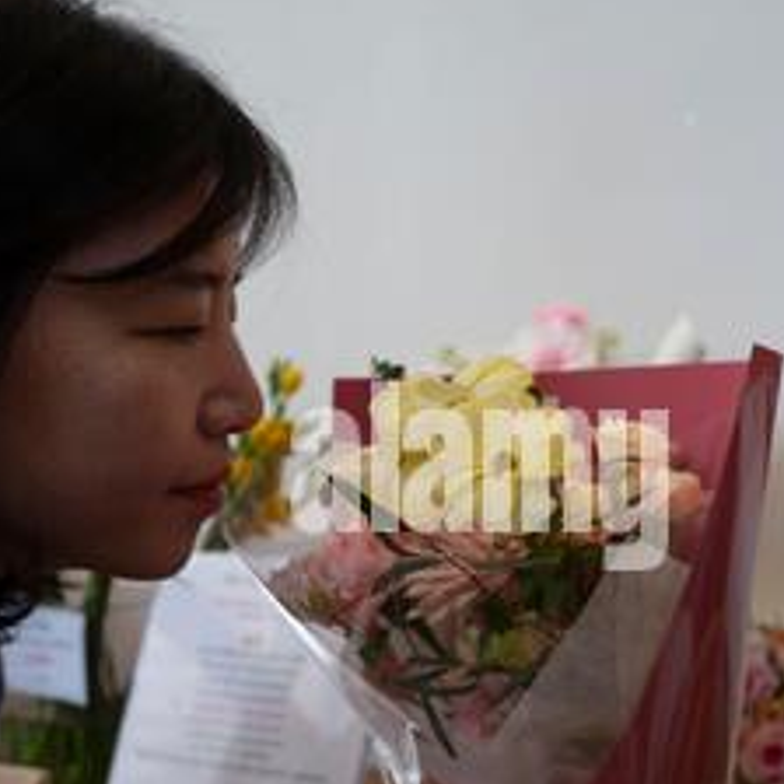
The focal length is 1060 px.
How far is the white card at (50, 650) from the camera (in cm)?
91.1
